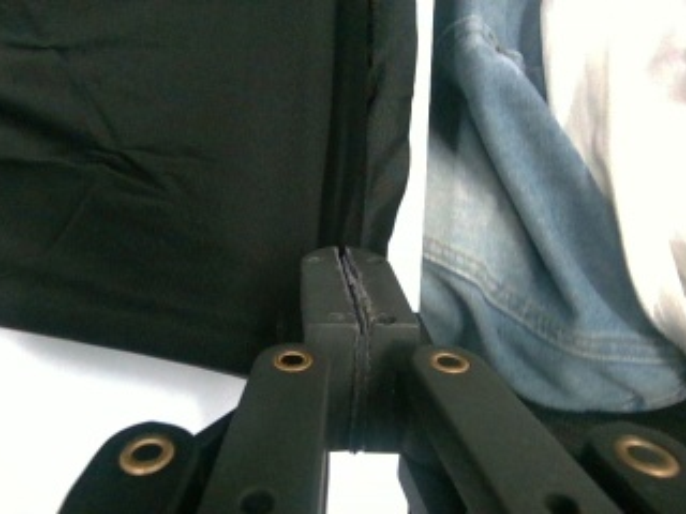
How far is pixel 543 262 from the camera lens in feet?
0.842

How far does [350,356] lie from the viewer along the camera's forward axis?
0.261ft

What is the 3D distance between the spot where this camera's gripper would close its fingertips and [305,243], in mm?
29

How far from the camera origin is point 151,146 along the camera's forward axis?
0.452 feet

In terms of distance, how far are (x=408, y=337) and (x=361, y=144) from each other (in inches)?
3.17

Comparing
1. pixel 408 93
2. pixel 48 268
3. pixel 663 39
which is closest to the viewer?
pixel 48 268

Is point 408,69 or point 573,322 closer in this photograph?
point 408,69

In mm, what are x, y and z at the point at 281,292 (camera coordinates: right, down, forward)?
(-18, 10, 134)

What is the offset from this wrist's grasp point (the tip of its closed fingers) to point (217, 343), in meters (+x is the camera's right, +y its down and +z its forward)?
(-0.034, 0.016, 0.012)

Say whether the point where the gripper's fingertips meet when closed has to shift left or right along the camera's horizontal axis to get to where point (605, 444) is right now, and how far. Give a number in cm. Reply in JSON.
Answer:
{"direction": "right", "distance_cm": 3.3}

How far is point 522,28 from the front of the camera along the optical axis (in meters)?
0.245

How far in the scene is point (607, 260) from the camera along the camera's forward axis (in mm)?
255

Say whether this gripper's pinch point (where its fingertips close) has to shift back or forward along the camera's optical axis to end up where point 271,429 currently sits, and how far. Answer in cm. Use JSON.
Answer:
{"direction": "back", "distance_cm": 5.7}

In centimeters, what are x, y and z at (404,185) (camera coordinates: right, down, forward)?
(1.8, -2.2, 14.4)

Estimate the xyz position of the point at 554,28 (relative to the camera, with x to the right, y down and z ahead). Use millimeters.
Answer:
(104, -113, 240)

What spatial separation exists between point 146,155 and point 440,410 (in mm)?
116

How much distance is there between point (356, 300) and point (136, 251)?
0.244ft

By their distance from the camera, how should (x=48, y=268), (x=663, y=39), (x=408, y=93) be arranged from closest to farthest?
(x=48, y=268)
(x=408, y=93)
(x=663, y=39)

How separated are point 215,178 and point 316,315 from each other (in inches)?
2.96

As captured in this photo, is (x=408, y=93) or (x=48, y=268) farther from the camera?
(x=408, y=93)

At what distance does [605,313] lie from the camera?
0.260 meters

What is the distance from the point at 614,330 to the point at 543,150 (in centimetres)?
10.4

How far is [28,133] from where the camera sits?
13.1 cm

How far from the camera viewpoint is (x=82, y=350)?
0.129 meters

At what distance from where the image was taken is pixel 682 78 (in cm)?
24.1

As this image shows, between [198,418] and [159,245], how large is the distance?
50 millimetres

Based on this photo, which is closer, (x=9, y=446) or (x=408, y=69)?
(x=9, y=446)
